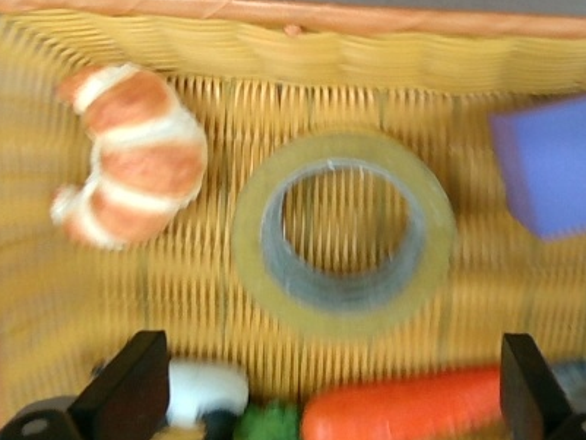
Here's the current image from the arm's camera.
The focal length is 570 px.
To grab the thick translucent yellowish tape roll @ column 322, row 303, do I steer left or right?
left
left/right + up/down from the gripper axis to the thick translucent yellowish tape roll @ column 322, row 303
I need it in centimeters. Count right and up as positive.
(-1.5, -3.0)
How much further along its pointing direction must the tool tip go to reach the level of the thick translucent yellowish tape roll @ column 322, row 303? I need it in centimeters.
13.5
